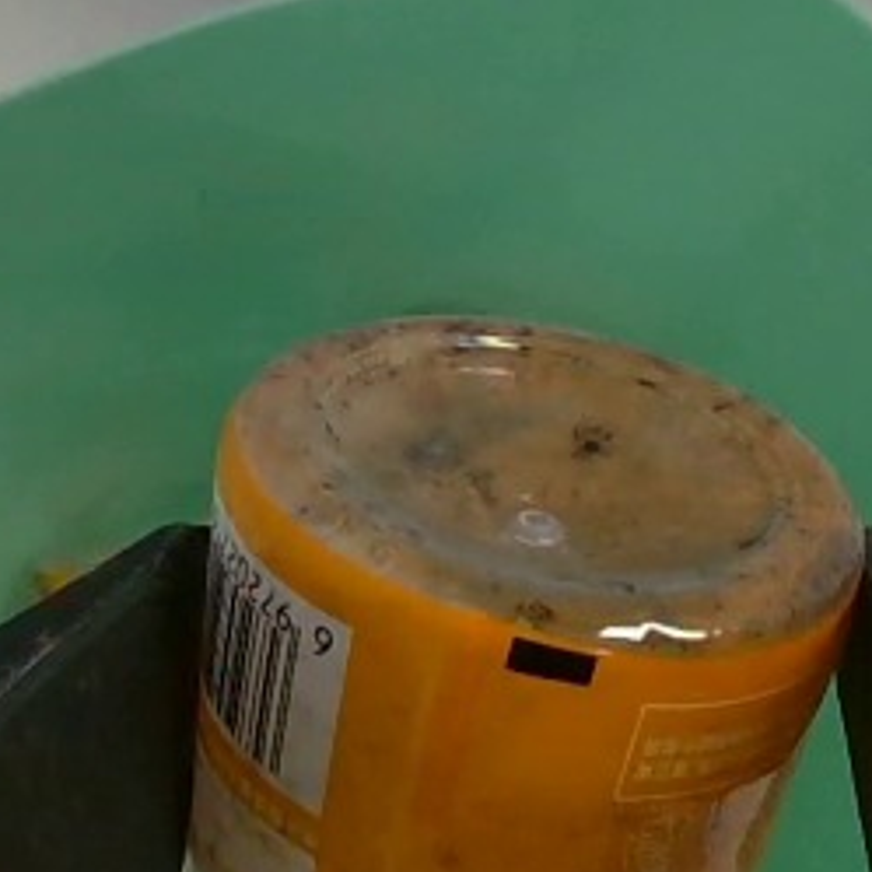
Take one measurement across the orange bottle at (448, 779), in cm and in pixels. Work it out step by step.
True size ~ 5.4 cm
Opposite edges: (197, 756), (776, 811)
Apparent size = sqrt((776 - 197)**2 + (811 - 756)**2) = 582 px
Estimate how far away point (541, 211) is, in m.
0.304
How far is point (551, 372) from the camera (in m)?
0.150
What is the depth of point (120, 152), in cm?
22.6
